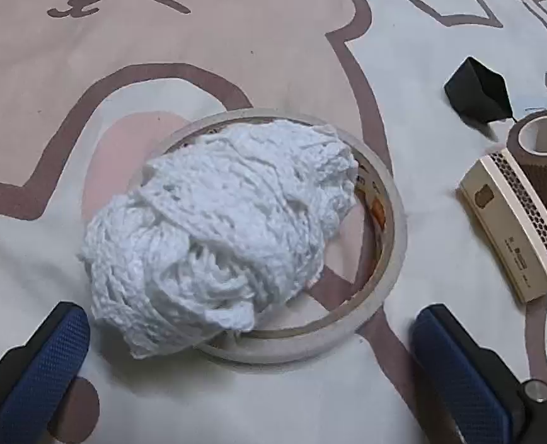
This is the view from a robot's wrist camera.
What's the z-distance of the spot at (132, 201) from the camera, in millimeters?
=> It's roughly 74 millimeters from the lens.
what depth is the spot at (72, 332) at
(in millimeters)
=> Around 86 millimeters.
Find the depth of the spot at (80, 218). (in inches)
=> Its depth is about 4.4 inches.
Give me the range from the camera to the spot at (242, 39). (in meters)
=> 0.177 meters from the camera.
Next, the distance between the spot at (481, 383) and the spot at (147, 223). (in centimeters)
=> Just about 8.0 centimeters.
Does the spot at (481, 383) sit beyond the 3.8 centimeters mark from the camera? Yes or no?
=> Yes
